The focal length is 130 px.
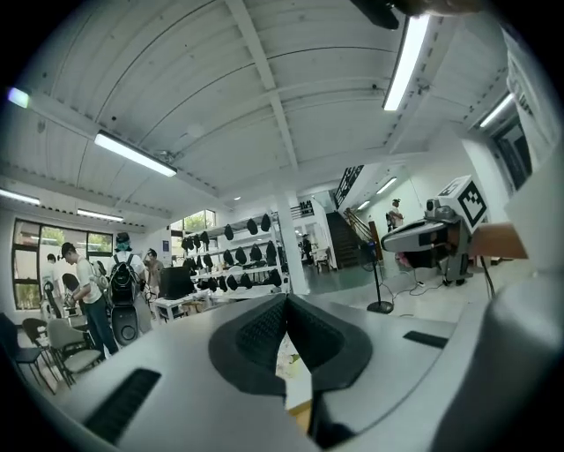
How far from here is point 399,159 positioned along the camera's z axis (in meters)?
2.28

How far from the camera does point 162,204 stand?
270.2 centimetres

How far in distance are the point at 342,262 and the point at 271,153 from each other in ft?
12.74

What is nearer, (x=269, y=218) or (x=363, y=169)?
(x=269, y=218)

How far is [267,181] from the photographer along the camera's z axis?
2599mm

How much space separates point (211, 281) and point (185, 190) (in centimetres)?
200.4

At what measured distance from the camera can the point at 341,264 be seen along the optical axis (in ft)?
13.60

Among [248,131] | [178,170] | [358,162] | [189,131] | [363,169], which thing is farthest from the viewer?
[363,169]

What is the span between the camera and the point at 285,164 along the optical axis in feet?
8.12

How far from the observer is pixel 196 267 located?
2159mm

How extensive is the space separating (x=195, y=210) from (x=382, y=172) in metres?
5.18

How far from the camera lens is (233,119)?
1.32 metres

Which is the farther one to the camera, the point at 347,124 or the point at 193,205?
the point at 193,205

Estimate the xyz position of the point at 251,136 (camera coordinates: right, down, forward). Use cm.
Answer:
(-45.2, -129.4, 164.9)

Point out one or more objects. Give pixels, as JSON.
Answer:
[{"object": "container", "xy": [300, 416]}]

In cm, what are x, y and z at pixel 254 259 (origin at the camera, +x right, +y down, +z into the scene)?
(-44.1, 49.1, 195.3)

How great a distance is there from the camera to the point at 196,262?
220.6cm

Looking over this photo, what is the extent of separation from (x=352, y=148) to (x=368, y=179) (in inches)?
61.56
